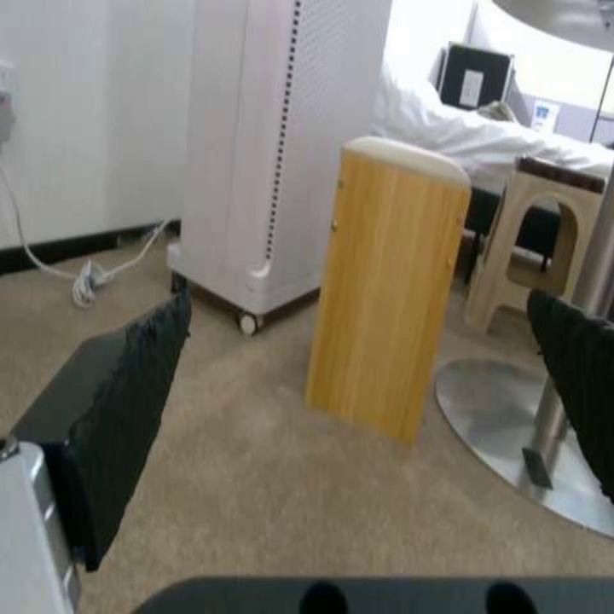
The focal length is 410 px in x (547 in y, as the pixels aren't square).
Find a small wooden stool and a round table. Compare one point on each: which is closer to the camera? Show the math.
Small wooden stool: pixel (388, 280), depth ≈ 77.5 cm
Round table: pixel (532, 427), depth ≈ 96.5 cm
Compare the depths: 77.5 < 96.5
Answer: small wooden stool
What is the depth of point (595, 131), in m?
4.289
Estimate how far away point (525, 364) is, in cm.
130.1
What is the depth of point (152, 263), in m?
1.272
